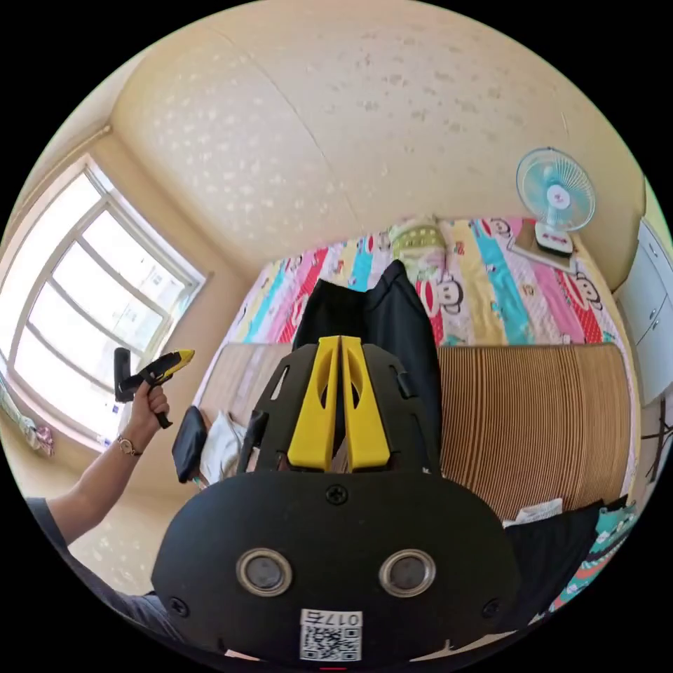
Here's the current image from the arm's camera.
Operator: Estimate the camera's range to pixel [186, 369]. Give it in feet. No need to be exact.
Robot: Maybe 5 ft.
